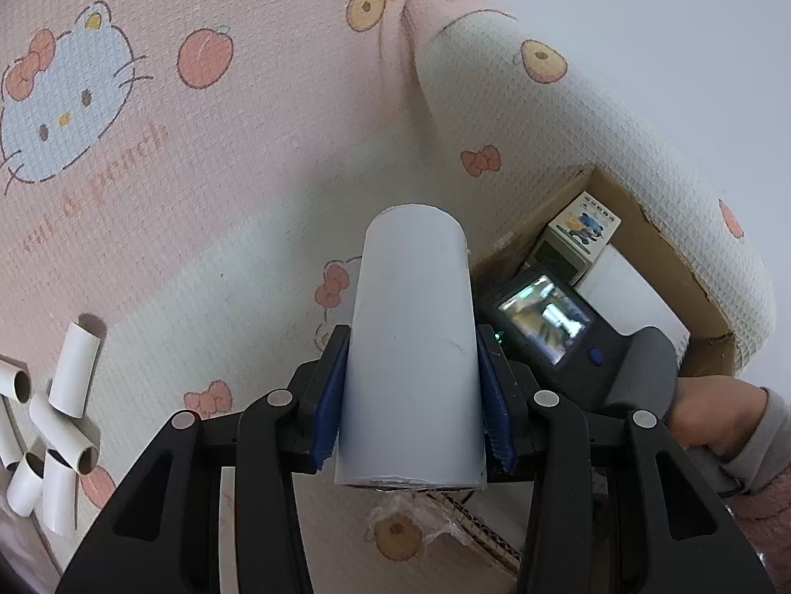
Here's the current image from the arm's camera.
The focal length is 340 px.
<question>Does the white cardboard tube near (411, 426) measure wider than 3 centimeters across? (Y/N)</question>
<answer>Y</answer>
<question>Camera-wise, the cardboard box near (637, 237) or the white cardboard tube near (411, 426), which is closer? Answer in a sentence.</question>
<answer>In this photo, of the cardboard box near (637, 237) and the white cardboard tube near (411, 426), the one closer to the camera is the white cardboard tube.</answer>
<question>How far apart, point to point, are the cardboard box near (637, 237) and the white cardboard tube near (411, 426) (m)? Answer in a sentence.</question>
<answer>Between the cardboard box near (637, 237) and the white cardboard tube near (411, 426), the distance is 0.296 meters.</answer>
